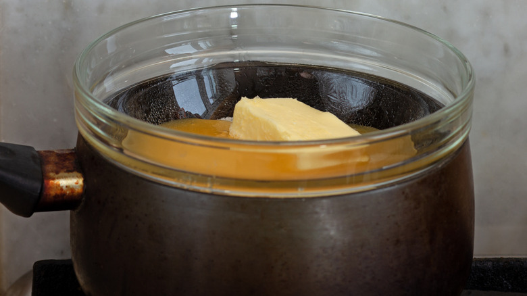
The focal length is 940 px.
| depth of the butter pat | 42.1 cm |
